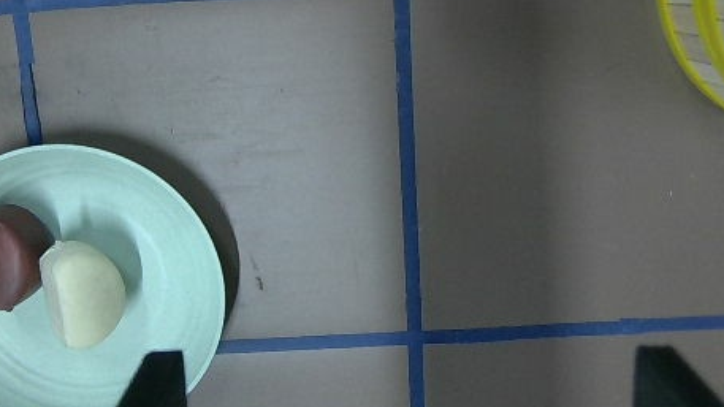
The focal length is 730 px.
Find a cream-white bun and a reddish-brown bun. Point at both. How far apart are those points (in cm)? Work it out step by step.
Cream-white bun: pixel (86, 292), depth: about 44.7 cm
Reddish-brown bun: pixel (0, 257), depth: about 45.0 cm
Offset across the image: about 5.8 cm
Depth offset = 45.0 - 44.7 = 0.3 cm
Total distance = sqrt(offset across the image^2 + depth offset^2) = sqrt(5.8^2 + 0.3^2) = 5.8 cm
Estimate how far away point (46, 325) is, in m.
0.498
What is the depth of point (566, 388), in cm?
50.4
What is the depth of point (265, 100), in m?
0.473
